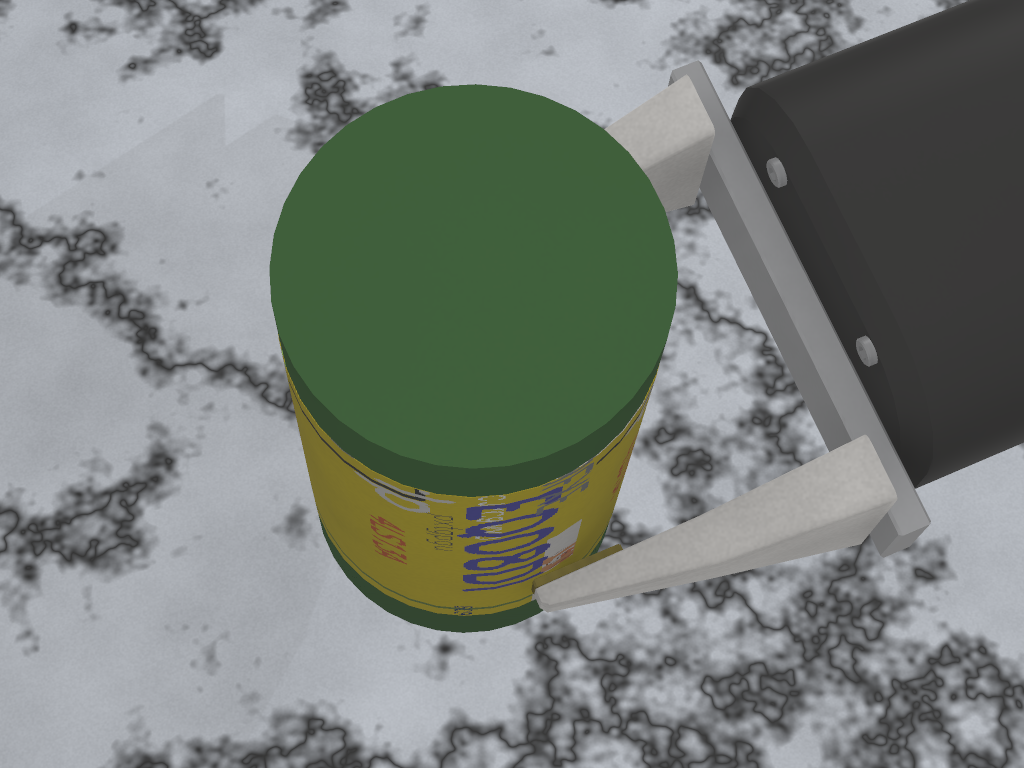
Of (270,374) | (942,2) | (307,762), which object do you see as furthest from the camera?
(942,2)

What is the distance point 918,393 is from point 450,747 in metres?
0.226

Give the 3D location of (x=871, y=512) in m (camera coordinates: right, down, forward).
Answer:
(0.059, 0.021, 0.355)

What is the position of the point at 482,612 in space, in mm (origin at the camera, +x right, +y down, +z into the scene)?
(-5, 39, 374)

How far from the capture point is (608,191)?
0.965 feet

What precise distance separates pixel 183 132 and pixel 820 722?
25.9cm

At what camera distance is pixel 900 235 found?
35.3 centimetres

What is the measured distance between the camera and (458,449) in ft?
0.928

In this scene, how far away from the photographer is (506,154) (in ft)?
0.969

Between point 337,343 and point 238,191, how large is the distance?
358mm

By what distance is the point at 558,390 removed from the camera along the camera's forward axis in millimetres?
286

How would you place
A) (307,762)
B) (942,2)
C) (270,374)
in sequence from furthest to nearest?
(942,2), (270,374), (307,762)

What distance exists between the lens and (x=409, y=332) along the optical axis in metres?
0.287

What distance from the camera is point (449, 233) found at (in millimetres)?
292

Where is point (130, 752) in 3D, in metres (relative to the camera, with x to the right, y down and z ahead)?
(-0.095, 0.092, 0.541)

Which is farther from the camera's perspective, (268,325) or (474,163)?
(268,325)

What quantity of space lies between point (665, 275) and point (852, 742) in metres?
0.280

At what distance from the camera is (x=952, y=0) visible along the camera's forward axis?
0.677m

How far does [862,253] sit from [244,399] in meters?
0.279

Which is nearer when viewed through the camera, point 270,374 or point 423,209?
point 423,209

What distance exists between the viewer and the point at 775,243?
372mm

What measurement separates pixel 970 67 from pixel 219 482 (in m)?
0.281

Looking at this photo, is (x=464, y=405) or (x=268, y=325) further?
(x=268, y=325)
